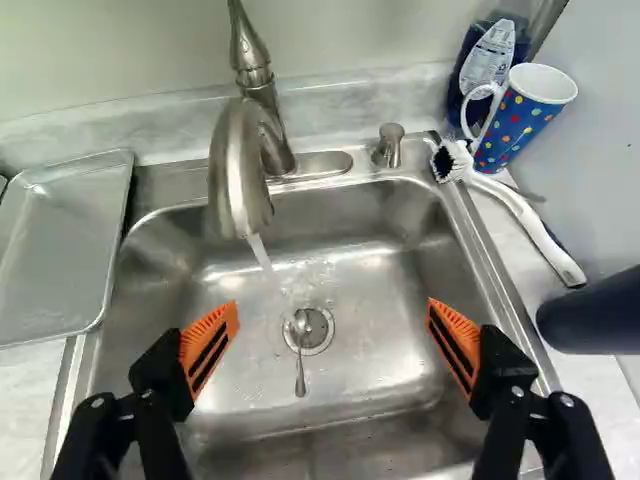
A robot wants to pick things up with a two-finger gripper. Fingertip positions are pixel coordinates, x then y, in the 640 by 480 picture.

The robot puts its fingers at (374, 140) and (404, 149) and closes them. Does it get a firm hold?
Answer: Yes

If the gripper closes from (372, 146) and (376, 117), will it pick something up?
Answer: No

